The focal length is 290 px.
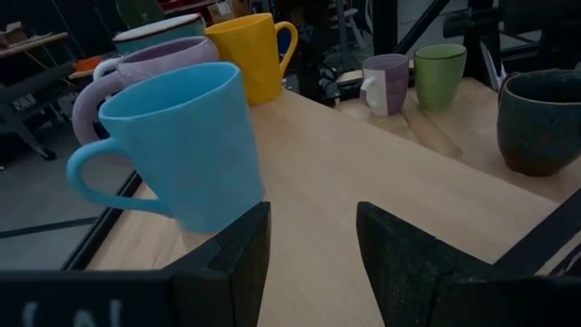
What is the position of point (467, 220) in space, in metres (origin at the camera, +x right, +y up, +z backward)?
(0.095, -0.029, -0.158)

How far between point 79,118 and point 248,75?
0.185 m

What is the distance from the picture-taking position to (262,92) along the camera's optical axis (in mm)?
372

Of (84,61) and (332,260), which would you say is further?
(84,61)

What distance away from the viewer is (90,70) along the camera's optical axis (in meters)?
2.552

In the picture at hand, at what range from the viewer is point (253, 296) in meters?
0.077

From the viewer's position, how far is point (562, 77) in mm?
363

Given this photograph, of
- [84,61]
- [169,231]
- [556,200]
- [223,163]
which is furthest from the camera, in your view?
[84,61]

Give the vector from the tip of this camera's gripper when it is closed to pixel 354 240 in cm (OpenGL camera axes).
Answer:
(2.4, -2.1, -5.1)

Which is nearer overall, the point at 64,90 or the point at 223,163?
the point at 223,163

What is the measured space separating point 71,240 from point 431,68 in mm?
2178

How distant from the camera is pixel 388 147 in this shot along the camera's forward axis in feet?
0.772

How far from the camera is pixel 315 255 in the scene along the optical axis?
0.156 meters

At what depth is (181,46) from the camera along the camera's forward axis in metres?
0.277

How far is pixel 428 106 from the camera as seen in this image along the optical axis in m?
0.573

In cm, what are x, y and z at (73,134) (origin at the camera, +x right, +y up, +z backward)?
(-242.9, 34.8, -323.3)

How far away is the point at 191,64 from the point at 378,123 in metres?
0.421

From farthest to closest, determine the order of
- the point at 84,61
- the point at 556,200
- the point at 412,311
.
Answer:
the point at 84,61
the point at 556,200
the point at 412,311

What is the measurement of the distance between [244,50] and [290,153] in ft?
0.519

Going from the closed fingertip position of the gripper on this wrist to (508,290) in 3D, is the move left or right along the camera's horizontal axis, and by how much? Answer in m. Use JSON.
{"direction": "right", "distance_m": 0.022}

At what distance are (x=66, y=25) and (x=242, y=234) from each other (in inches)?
174.52

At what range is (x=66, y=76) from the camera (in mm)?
3163

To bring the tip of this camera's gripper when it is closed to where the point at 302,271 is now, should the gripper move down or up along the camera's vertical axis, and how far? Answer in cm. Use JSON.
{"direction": "down", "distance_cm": 3.4}

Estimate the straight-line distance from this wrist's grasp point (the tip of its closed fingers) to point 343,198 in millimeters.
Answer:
86

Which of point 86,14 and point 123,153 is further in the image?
point 86,14

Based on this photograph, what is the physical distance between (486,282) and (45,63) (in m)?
4.374

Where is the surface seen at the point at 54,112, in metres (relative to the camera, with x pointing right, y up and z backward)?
(-2.787, 0.631, -3.397)
